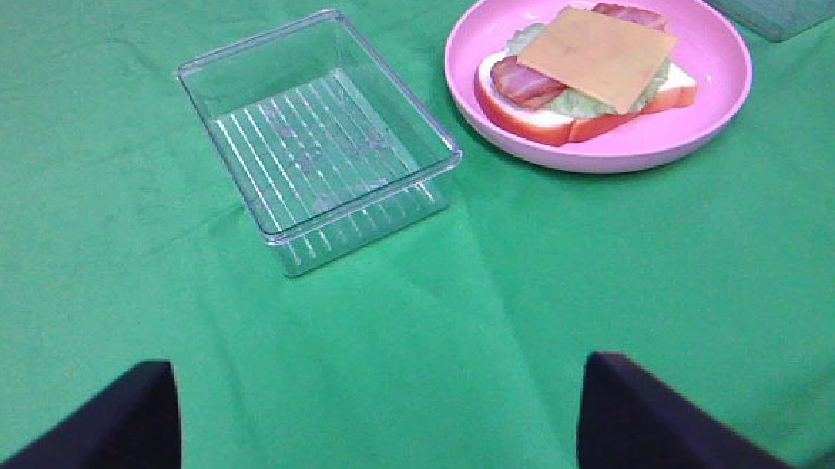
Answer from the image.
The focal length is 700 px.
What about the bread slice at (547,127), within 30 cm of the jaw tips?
no
